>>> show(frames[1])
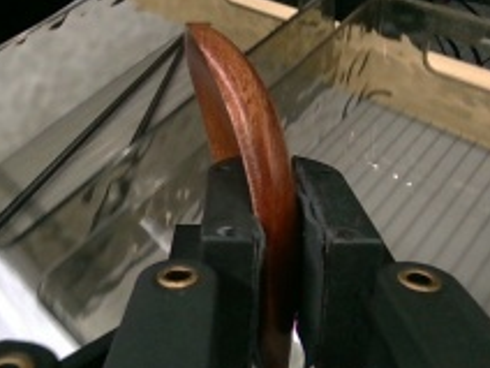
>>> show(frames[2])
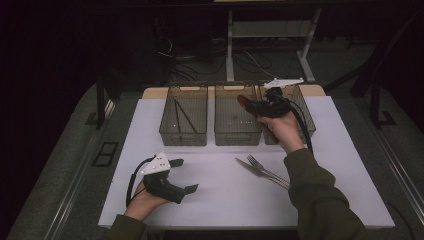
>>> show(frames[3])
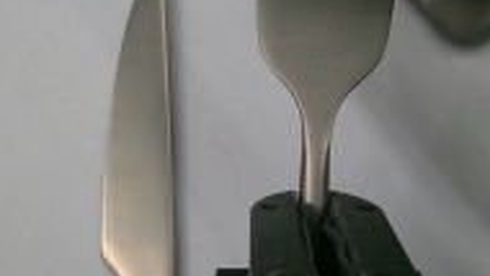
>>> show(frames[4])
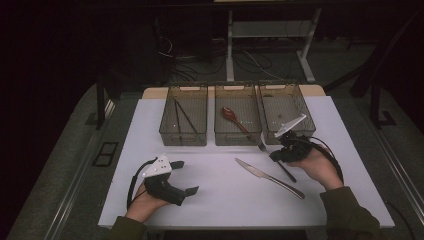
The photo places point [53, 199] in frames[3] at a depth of 166 millimetres.
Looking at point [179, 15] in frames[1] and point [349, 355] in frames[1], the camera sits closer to point [349, 355] in frames[1].
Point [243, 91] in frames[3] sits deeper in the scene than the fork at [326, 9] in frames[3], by 72 millimetres.
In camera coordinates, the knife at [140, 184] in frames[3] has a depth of 164 millimetres.
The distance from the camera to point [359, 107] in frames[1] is 353 millimetres.
